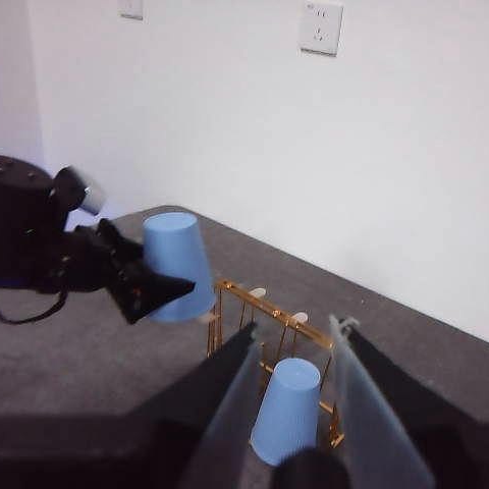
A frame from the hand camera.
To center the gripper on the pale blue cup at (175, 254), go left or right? Left.
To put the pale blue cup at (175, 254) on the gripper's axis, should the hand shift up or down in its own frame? Down.
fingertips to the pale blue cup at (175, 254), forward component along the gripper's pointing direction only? 306 millimetres.
